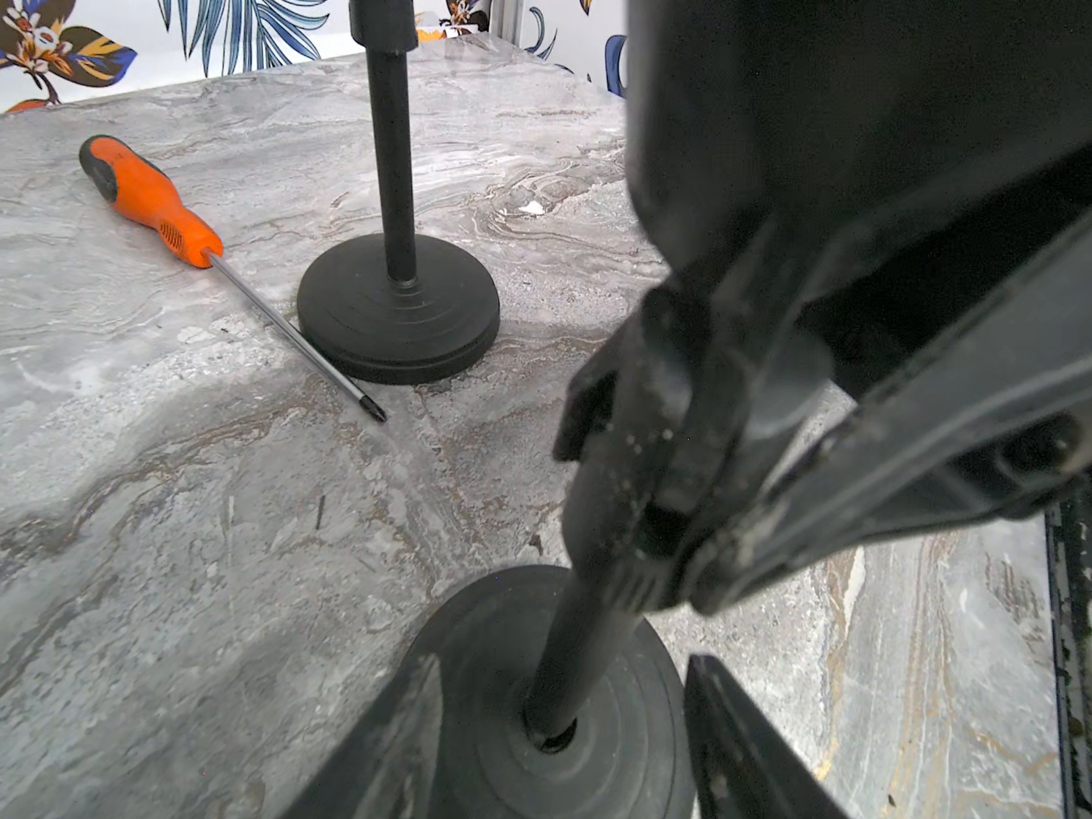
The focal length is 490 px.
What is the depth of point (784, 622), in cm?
21.8
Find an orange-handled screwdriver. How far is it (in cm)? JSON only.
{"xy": [136, 187], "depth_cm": 27.3}
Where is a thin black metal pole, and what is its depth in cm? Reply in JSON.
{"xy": [385, 64], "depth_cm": 19.4}
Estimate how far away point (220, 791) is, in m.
0.148
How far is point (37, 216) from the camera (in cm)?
28.0
